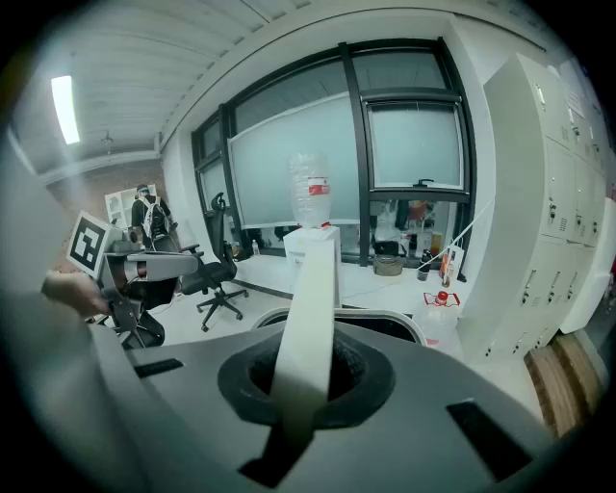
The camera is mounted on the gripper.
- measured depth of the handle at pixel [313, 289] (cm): 9.1
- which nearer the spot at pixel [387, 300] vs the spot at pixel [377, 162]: spot at pixel [387, 300]
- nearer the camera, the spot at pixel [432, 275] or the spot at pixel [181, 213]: spot at pixel [432, 275]
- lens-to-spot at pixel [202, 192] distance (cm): 213.0
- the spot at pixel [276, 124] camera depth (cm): 126.9
